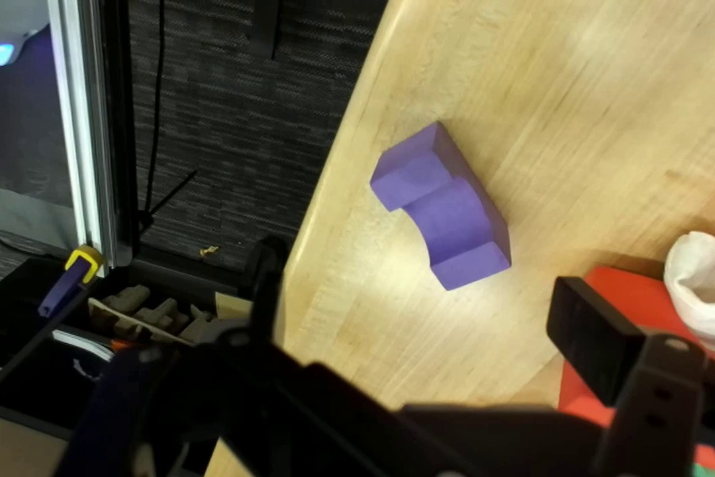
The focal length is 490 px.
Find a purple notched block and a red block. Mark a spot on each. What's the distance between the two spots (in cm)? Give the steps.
Purple notched block: at (449, 205), depth ≈ 25.6 cm
Red block: at (634, 299), depth ≈ 24.9 cm
Difference in the image plane ≈ 10.5 cm
Depth difference = 25.6 − 24.9 = 0.7 cm
Straight-line distance = √(difference in the image plane² + depth difference²) = √(10.5² + 0.7²) = 10.5 cm
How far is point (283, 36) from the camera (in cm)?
122.9
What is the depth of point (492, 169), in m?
0.260
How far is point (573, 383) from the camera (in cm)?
23.9
